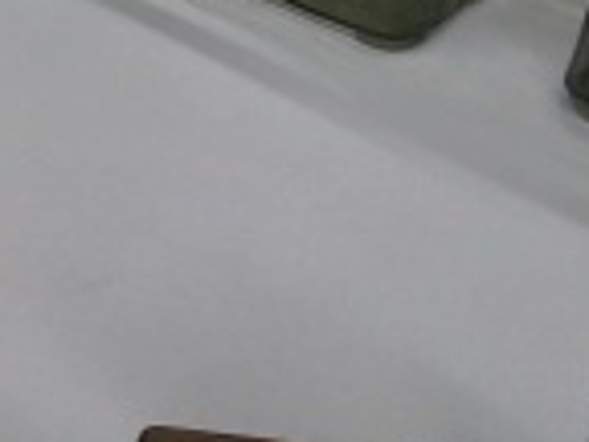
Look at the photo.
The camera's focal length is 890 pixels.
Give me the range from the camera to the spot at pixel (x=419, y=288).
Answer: The z-distance from the camera to the spot at pixel (x=419, y=288) is 18.0 cm.
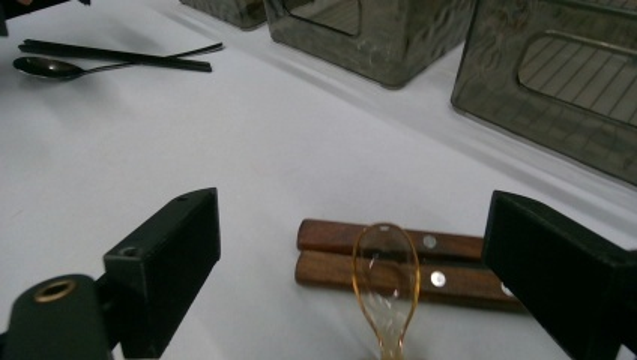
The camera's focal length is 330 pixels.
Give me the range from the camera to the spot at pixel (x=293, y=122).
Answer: The z-distance from the camera to the spot at pixel (x=293, y=122) is 23.0 cm.
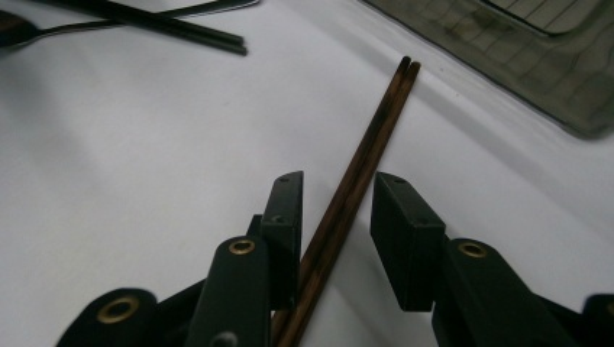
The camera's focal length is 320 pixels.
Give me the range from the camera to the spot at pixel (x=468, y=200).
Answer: The z-distance from the camera to the spot at pixel (x=468, y=200) is 12.3 cm.
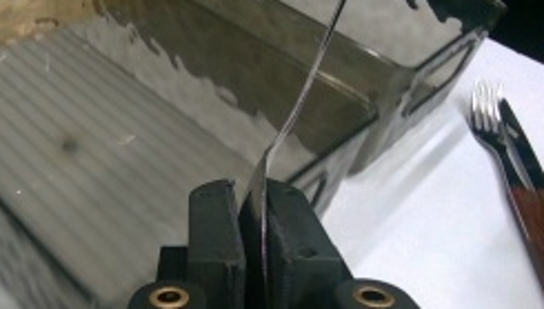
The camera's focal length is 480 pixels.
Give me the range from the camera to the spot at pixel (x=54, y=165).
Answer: The z-distance from the camera to the spot at pixel (x=54, y=165) is 24.8 cm.
